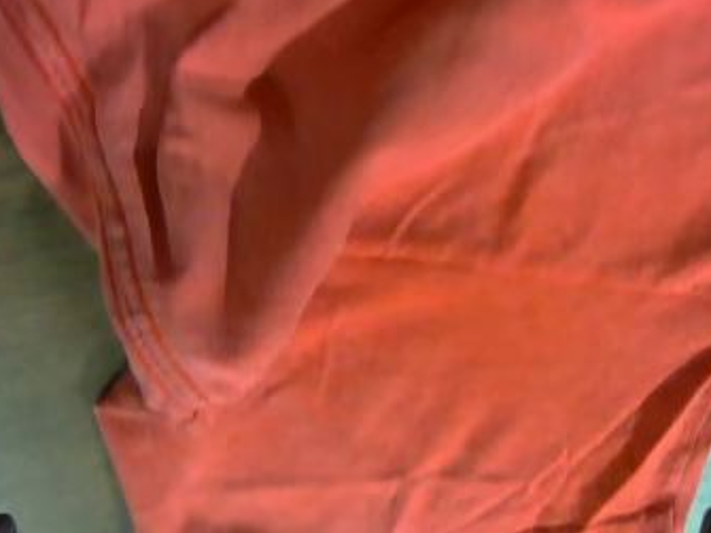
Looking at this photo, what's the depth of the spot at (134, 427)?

193 mm

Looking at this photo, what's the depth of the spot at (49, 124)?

168 mm

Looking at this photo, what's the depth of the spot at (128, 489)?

198 mm

